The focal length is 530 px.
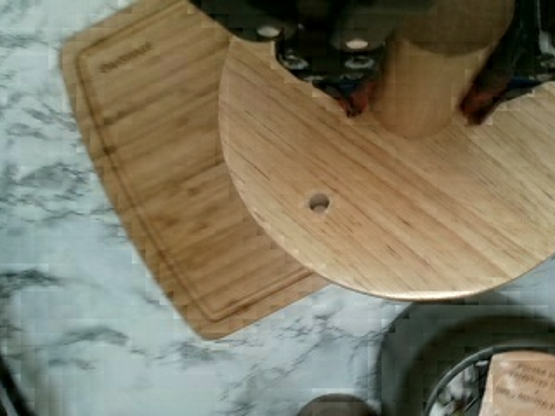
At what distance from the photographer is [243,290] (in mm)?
468

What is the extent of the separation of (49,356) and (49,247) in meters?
0.100

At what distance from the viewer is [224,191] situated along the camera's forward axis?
46.3cm

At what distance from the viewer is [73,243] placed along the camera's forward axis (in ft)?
1.647

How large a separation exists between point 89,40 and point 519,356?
42.5 centimetres

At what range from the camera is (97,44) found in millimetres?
479

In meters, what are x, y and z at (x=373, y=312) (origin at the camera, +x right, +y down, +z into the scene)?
(0.086, 0.094, 0.473)

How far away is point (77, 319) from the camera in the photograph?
502mm

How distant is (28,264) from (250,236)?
0.209 m

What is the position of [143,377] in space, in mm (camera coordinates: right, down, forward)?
(-121, 153, 496)

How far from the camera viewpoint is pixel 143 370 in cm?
49.6

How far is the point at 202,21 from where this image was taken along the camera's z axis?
0.468 metres

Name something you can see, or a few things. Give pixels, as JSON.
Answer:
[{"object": "round wooden lid", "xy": [424, 182]}]

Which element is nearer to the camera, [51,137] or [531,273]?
[531,273]

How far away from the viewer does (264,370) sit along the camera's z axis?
1.590 feet

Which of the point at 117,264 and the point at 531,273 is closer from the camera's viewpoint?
the point at 531,273

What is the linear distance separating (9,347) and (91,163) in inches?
7.27

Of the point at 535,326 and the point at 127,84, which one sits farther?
the point at 127,84
